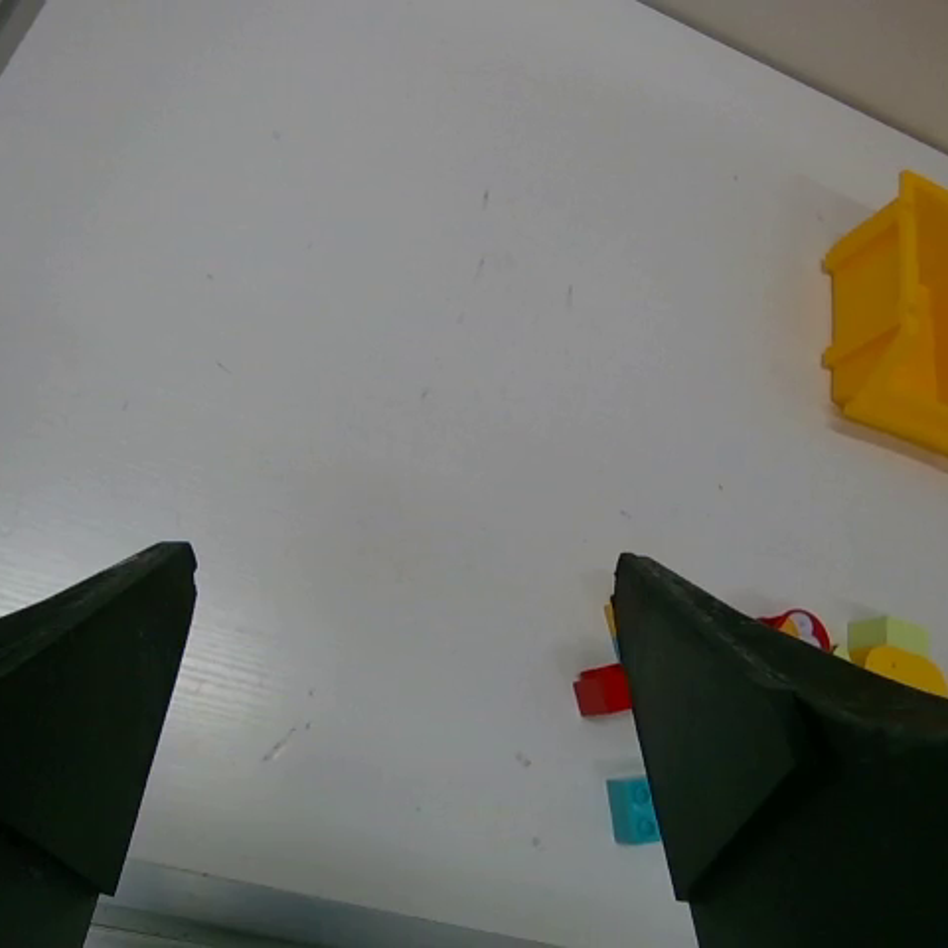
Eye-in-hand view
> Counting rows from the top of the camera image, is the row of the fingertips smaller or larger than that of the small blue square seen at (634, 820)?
smaller
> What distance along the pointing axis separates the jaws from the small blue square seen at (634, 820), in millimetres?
around 37 millimetres
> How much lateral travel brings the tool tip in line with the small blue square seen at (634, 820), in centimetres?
right 11.2 centimetres
